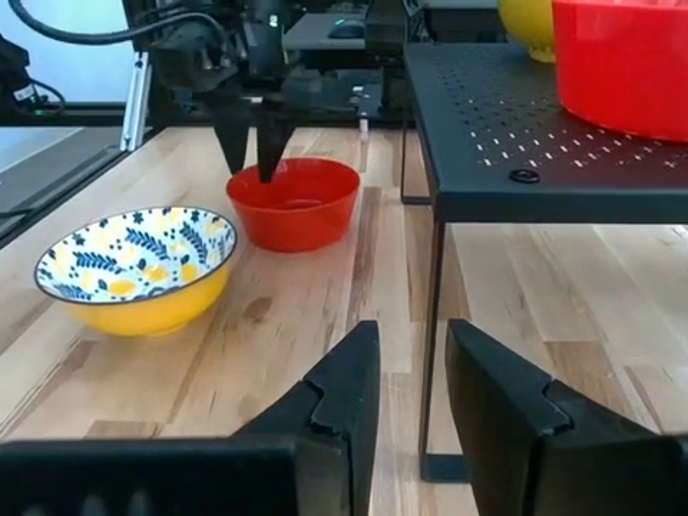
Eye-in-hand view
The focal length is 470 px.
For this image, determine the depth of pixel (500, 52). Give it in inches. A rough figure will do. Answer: About 14 in
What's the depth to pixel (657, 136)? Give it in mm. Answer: About 182 mm
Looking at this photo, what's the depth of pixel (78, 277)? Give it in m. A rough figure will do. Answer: About 0.32 m
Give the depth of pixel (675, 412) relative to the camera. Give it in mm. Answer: About 249 mm
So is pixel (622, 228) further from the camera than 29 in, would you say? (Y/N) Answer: N
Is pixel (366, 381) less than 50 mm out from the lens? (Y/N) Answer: N
